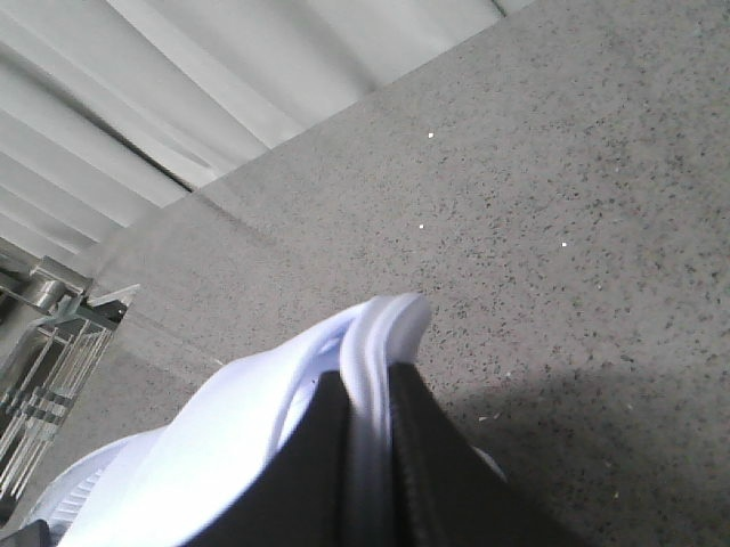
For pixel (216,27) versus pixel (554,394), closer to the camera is pixel (554,394).
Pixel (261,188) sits 69.3 cm from the camera.
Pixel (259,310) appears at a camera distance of 51.6 cm.
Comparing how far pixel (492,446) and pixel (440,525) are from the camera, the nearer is pixel (440,525).
